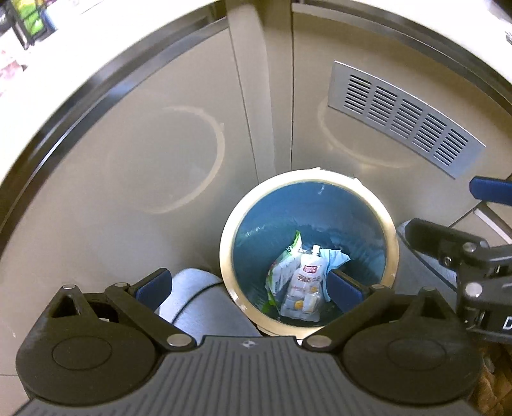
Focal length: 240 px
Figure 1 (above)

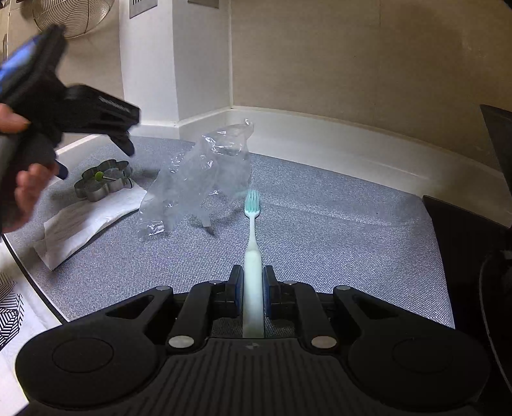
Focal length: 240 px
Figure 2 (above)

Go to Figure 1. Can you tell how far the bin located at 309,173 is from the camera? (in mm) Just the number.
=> 427
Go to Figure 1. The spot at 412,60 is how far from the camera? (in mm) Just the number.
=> 181
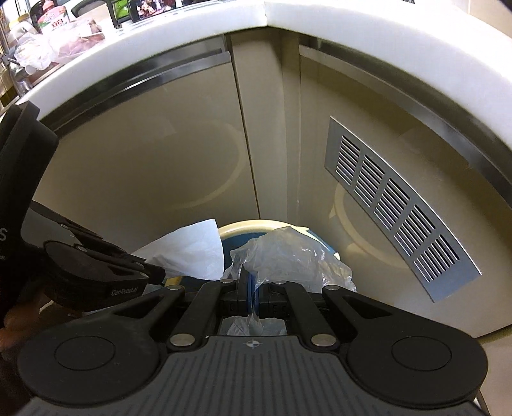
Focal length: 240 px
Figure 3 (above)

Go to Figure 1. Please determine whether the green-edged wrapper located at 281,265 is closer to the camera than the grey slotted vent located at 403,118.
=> no
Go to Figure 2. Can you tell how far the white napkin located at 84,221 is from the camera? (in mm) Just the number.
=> 213
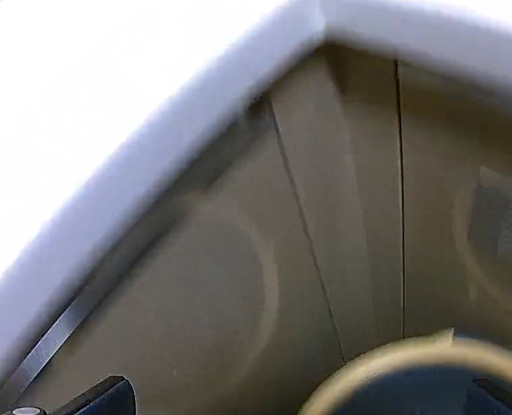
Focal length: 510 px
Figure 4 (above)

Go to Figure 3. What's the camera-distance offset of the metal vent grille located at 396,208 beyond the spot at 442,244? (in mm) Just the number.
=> 48
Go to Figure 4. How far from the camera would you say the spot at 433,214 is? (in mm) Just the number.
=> 398
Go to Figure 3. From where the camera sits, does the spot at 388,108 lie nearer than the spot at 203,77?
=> yes
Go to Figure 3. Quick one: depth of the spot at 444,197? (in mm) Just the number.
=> 150
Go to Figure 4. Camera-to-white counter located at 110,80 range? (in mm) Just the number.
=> 256
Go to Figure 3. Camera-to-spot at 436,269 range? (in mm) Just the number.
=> 180
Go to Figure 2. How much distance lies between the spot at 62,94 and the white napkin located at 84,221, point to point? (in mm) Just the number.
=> 136
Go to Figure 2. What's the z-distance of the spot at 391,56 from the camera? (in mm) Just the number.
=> 279
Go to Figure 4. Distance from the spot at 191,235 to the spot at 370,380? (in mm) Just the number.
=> 277
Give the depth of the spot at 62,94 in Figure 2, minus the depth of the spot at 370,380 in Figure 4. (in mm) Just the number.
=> -330
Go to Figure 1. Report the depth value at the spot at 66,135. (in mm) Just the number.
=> 148
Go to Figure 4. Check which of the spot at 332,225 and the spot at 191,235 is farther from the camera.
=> spot at 332,225
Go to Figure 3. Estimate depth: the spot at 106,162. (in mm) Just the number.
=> 277
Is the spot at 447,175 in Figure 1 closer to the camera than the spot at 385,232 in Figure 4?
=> yes
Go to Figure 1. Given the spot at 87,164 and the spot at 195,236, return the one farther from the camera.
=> spot at 195,236
